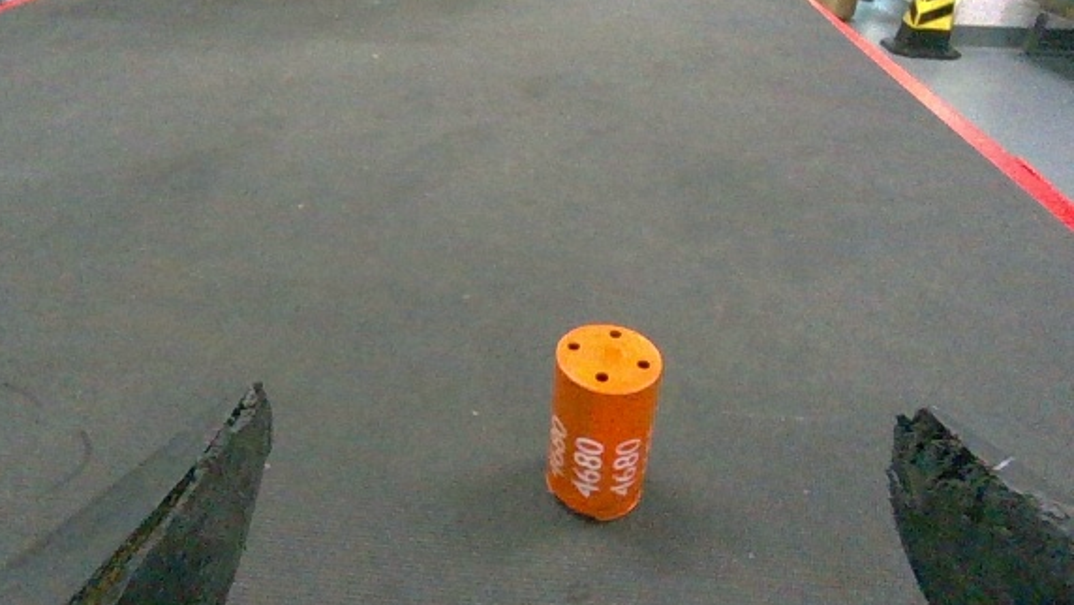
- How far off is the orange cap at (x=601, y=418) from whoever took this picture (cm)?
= 30.7
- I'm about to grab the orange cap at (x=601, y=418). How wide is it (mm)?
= 43
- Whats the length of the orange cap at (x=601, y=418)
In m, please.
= 0.088
